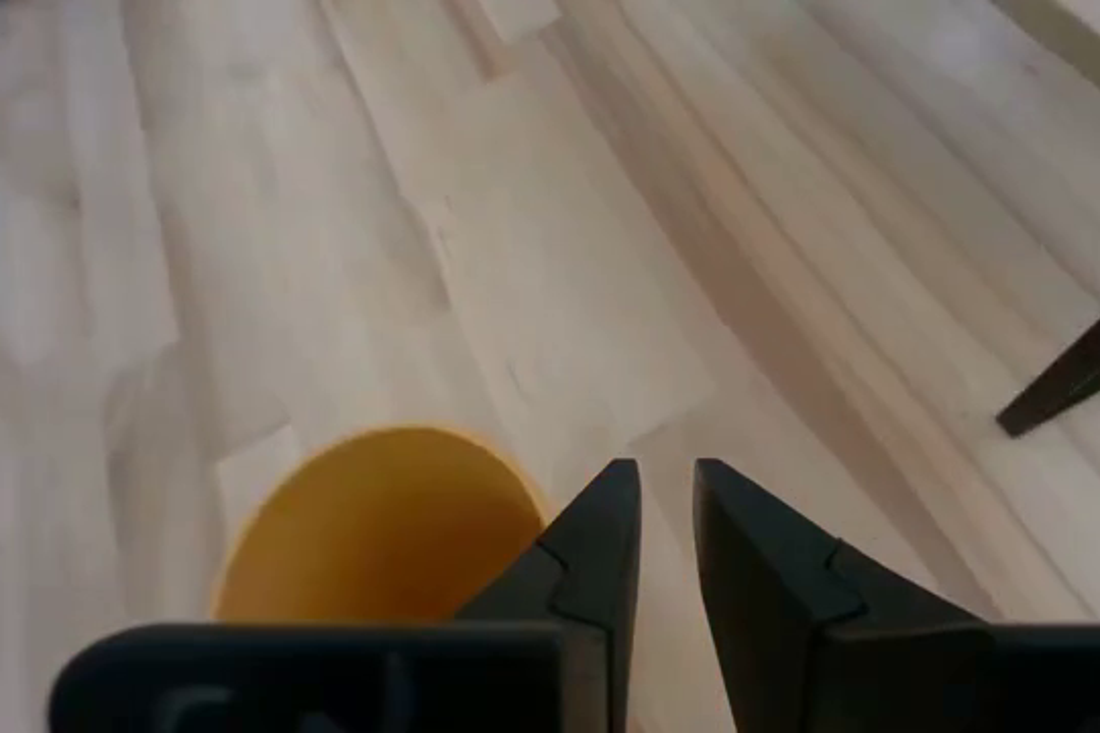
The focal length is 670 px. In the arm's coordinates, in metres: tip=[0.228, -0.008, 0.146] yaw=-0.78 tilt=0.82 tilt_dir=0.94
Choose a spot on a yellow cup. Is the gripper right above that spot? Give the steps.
Yellow cup: pixel (402, 518)
Going straight down, the gripper lands at: (706, 604)
Error right in the picture ≈ -0.092 m
Error up in the picture ≈ 0.017 m
Picture right, in the arm's axes = (cos(yaw), sin(yaw)) = (cos(-0.78), sin(-0.78)) = (0.711, -0.703)
Picture up, in the arm's axes = (-sin(yaw), cos(yaw)) = (0.703, 0.711)
Move = error right · picture right + error up · picture up = -0.092 · (0.711, -0.703) + 0.017 · (0.703, 0.711) = (-0.053, 0.077) m
Target = tip + move = (0.228, -0.008) + (-0.053, 0.077) = (0.175, 0.069) m
Distance to move = √((-0.053)² + 0.077²) = 0.093 m
Lined up (within 0.02 m)? 0.093 ≥ 0.02, so no
